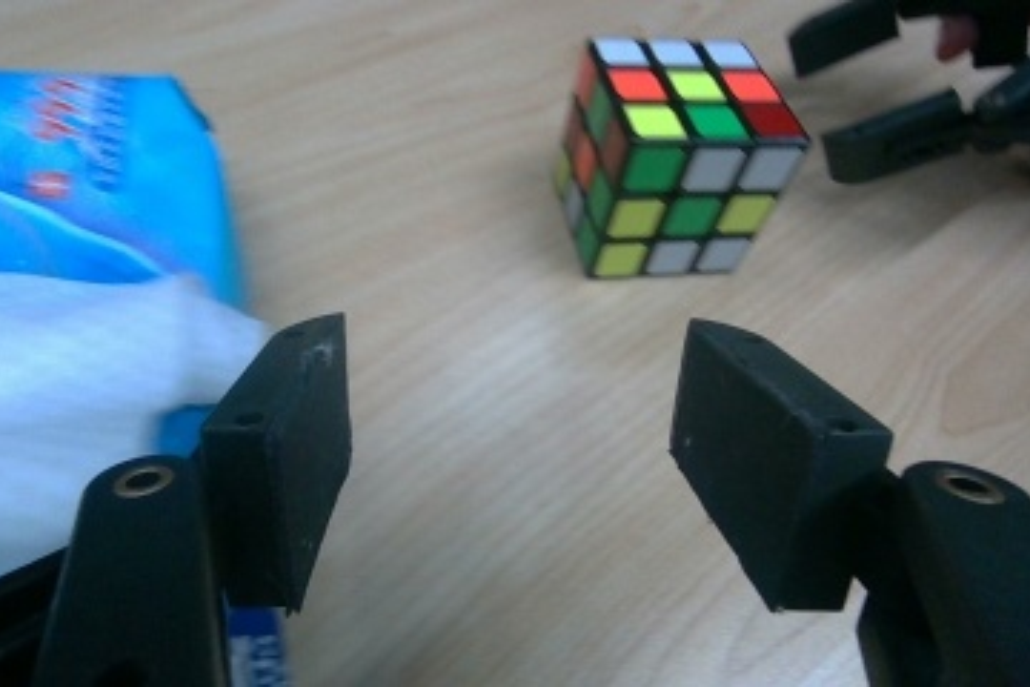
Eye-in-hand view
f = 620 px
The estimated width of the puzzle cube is 8 cm.
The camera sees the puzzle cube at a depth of 17 cm.
